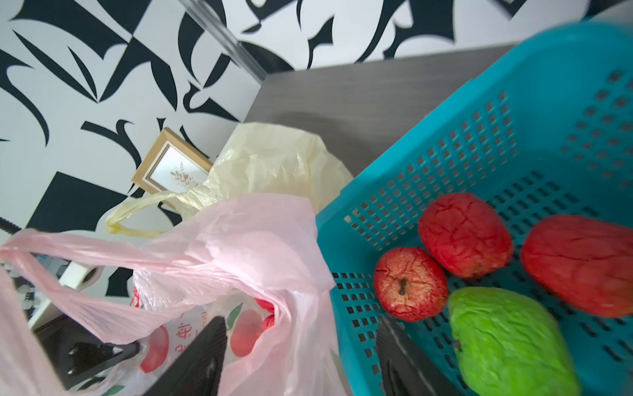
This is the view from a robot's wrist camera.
What does the red apple near <409, 284> measure across? Roughly is fine. Answer in a sentence.
The physical width of the red apple near <409, 284> comes out to 62 mm.

Estimate how far from the lens the red apple near <409, 284> is. Roughly is fine. Answer in a sentence.
From where the picture was taken, the red apple near <409, 284> is about 198 mm away.

